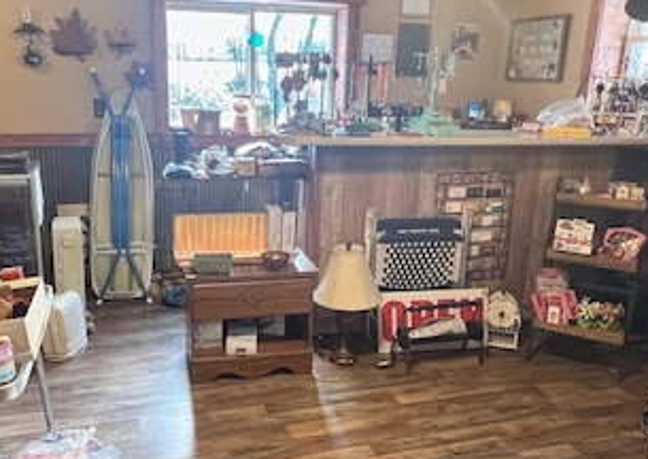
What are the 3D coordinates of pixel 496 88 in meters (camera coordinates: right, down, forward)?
(1.50, -1.27, 4.75)

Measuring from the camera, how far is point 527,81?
441cm

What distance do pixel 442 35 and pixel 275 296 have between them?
2.92 m

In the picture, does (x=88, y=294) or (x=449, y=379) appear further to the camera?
(x=88, y=294)

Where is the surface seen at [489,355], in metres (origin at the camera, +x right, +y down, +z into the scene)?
(0.92, 0.67, 3.24)

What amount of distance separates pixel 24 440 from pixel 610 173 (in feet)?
10.9

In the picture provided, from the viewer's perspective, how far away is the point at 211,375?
2.82 metres

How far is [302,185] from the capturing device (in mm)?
3103

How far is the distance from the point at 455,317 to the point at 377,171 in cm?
91

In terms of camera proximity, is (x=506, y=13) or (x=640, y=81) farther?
(x=506, y=13)

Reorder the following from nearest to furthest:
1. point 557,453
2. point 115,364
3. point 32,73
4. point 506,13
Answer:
point 557,453
point 115,364
point 32,73
point 506,13

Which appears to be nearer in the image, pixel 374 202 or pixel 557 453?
pixel 557 453

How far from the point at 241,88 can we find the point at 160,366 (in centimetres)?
228

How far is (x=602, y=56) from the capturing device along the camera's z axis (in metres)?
3.76

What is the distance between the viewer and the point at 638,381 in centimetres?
304

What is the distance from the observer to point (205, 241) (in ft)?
10.6

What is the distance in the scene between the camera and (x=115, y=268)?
378 centimetres

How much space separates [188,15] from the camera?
3.97 meters

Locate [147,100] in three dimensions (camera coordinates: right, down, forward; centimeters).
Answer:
(-133, -98, 396)

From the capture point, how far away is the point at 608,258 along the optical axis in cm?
303

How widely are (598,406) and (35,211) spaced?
308 centimetres

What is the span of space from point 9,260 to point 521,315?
307cm

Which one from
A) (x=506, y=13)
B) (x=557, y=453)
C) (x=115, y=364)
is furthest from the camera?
(x=506, y=13)
